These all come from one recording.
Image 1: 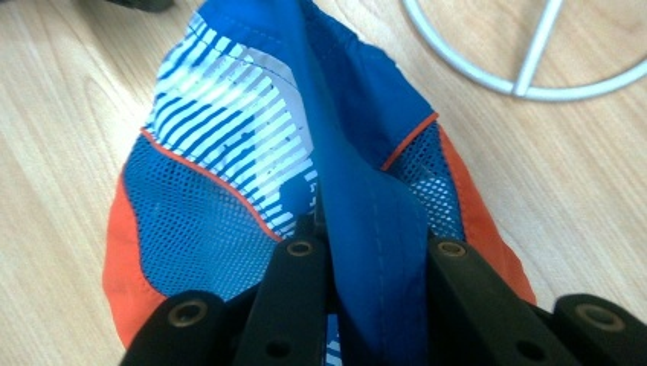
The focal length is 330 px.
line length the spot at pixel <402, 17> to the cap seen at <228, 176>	0.112 meters
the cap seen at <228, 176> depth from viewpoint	0.116 meters
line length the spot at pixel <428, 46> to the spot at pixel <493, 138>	0.053 meters
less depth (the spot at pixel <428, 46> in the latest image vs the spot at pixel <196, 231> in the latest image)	the spot at pixel <196, 231> in the latest image
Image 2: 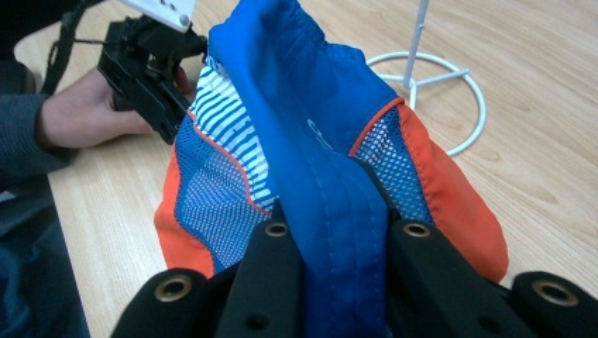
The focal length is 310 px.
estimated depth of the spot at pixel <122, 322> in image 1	0.134 meters
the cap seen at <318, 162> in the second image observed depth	0.082 meters
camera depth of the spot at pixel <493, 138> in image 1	0.153 meters
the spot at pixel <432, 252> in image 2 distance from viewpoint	0.066 meters
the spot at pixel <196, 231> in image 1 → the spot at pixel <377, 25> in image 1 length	0.124 meters
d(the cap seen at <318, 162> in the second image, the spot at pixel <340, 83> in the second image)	0.071 meters
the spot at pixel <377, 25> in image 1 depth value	0.157 meters
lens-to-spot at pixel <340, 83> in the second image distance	0.141 meters
